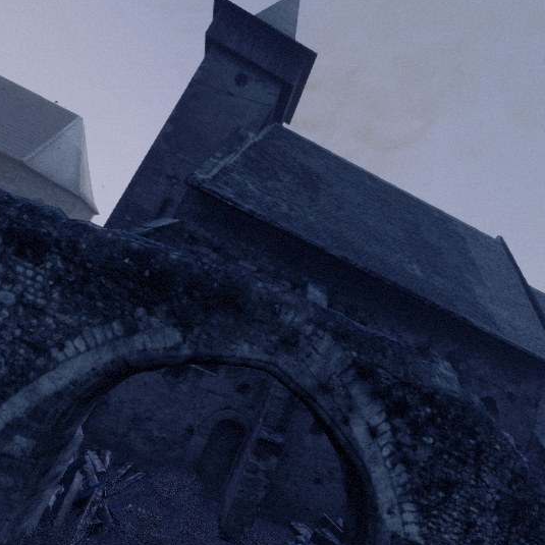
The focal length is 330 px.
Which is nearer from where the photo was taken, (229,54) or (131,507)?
(131,507)

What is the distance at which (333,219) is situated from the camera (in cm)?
1099

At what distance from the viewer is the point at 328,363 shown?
4.74 m

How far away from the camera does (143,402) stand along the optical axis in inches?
322

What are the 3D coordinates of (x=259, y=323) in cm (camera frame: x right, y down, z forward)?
(-19, 75, 477)

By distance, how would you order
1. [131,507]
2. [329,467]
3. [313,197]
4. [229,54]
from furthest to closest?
[229,54]
[313,197]
[329,467]
[131,507]

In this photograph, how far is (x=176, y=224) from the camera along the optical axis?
8.83 m

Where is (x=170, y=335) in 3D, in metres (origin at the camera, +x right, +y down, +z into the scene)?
(-1.44, 0.90, 4.65)

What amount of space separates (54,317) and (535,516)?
7.54 m

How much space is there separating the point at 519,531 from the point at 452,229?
12502 mm

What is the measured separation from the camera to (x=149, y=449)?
7994 mm

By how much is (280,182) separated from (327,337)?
763 centimetres

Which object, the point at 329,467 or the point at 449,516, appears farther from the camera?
the point at 329,467

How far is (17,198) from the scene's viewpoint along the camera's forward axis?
5151 mm

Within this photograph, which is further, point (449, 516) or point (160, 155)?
point (160, 155)

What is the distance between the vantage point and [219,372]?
8.61m

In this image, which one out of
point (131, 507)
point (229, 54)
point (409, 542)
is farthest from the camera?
point (229, 54)

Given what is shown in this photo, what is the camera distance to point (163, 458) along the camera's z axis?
8009mm

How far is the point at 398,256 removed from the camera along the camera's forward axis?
36.2 feet

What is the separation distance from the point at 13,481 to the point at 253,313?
367 centimetres

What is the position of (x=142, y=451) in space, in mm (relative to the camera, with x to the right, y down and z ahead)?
(-3200, 4426, 7960)

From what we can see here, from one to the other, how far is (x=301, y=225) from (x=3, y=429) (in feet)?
26.0

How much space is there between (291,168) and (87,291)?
30.8 feet
